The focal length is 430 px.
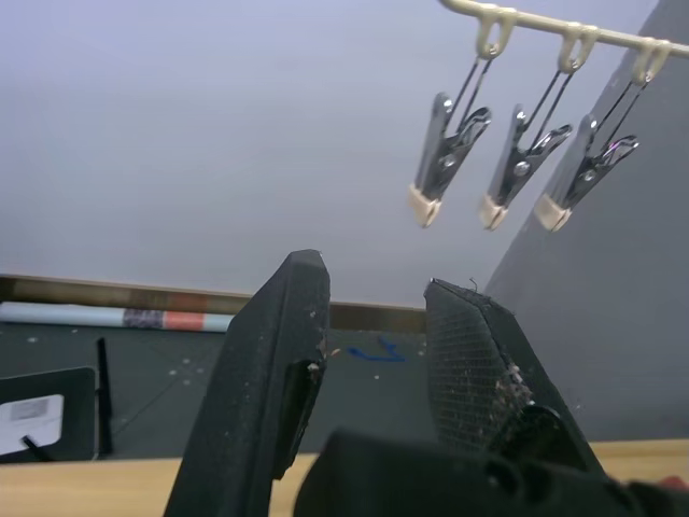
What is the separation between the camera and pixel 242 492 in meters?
0.052

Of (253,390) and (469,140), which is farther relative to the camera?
(469,140)

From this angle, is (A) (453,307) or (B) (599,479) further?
(A) (453,307)

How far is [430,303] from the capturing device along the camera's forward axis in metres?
0.100

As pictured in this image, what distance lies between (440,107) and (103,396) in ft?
3.406

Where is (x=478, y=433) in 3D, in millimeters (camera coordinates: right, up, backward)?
(22, -29, -69)

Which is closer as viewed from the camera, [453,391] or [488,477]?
[488,477]

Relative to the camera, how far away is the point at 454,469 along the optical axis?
0.172 feet

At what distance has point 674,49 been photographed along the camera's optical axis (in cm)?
23.3

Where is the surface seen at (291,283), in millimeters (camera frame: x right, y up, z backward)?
(-10, -5, -78)

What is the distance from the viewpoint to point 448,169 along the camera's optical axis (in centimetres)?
21.9

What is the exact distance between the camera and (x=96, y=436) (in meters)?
0.911

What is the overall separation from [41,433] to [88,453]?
11.0cm

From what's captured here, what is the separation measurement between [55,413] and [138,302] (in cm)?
29.2

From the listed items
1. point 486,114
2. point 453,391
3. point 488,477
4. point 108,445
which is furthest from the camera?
point 108,445

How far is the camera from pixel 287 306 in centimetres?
7.2

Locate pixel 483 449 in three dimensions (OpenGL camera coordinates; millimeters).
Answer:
(22, -30, -66)

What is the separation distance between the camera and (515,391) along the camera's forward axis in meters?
0.064

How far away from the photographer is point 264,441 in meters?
0.057

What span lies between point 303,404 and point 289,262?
1.16 inches

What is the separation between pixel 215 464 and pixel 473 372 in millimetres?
45

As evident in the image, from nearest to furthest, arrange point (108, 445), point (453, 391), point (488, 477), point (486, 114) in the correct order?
point (488, 477) → point (453, 391) → point (486, 114) → point (108, 445)
